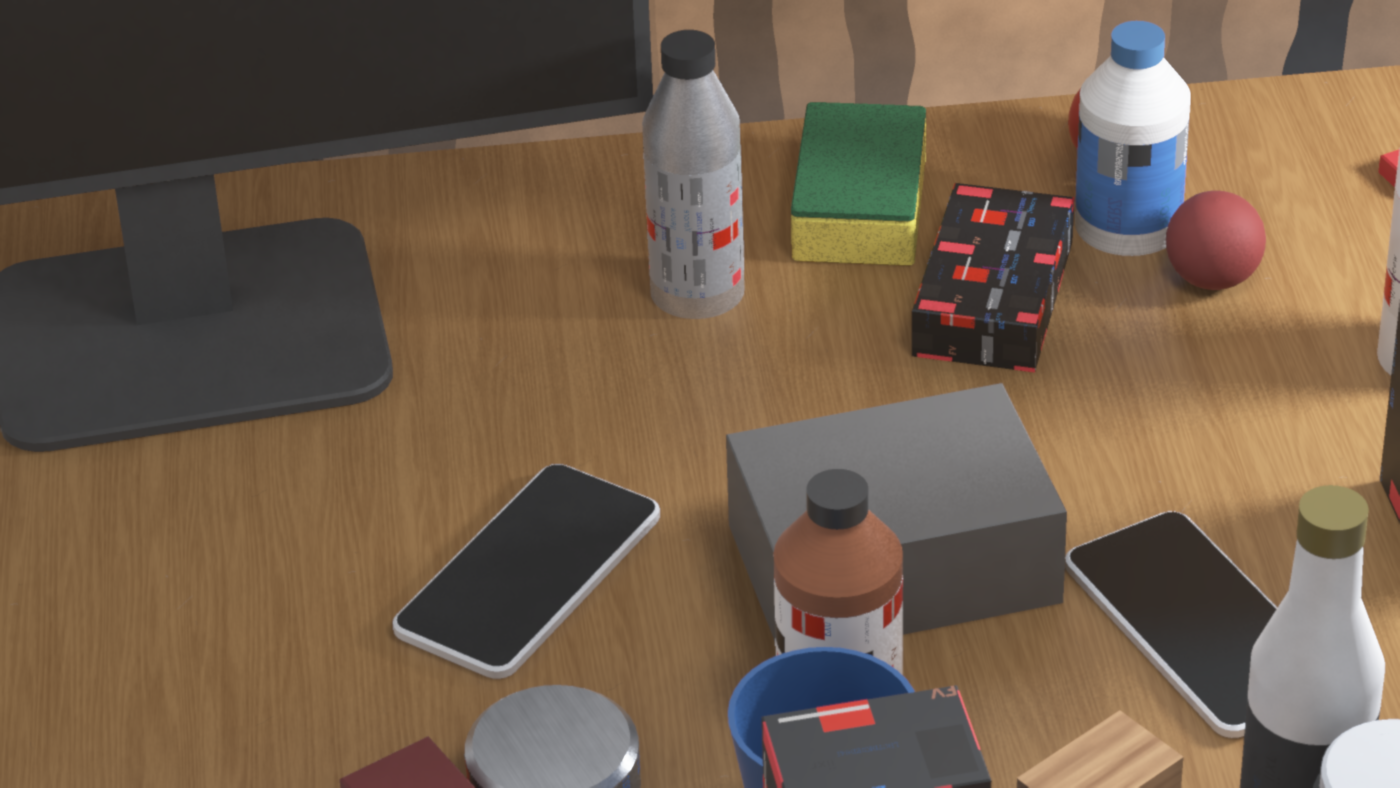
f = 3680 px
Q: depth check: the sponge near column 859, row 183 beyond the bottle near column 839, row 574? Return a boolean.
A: true
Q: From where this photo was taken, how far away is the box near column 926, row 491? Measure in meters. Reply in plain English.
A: The depth is 1.88 meters.
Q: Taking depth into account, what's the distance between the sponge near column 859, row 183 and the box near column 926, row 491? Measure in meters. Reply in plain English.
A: About 0.31 meters.
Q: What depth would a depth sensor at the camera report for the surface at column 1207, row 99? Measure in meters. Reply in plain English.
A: 2.25 meters from the camera.
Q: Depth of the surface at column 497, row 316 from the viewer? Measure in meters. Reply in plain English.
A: Somewhere near 2.11 meters.
